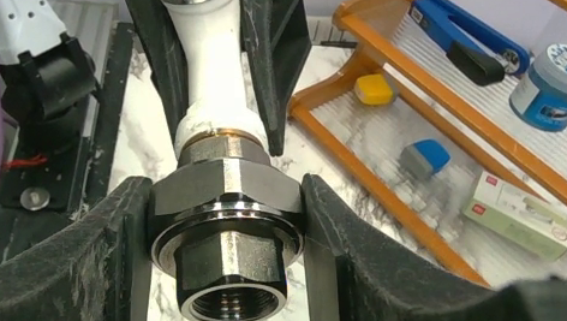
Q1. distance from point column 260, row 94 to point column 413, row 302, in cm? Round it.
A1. Straight line: 12 centimeters.

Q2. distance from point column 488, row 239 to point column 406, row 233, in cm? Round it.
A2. Straight line: 10 centimeters.

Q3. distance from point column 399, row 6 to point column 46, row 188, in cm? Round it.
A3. Straight line: 47 centimeters.

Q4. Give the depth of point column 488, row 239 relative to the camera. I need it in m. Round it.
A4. 0.65 meters, roughly.

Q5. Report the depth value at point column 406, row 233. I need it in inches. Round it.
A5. That's 25 inches.

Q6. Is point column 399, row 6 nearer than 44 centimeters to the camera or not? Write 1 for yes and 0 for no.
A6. 0

